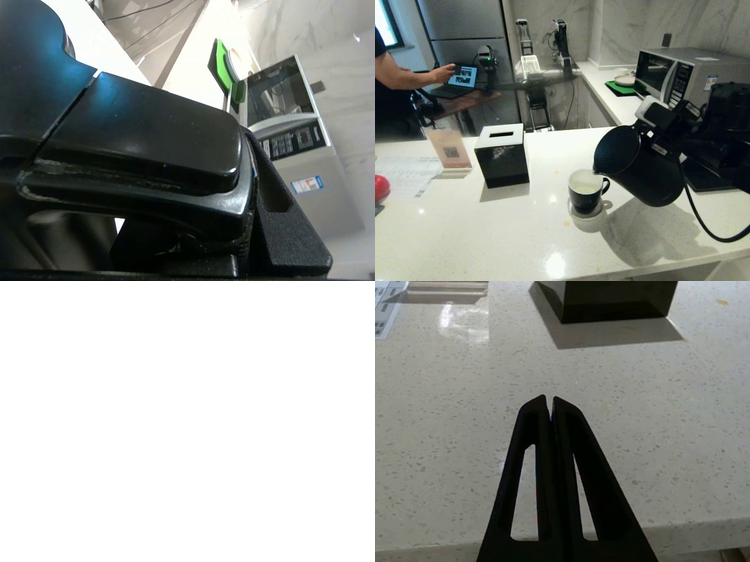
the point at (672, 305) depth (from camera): 560 millimeters
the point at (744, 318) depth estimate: 550 millimeters
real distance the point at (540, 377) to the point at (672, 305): 243 millimeters
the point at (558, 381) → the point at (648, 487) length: 143 millimeters
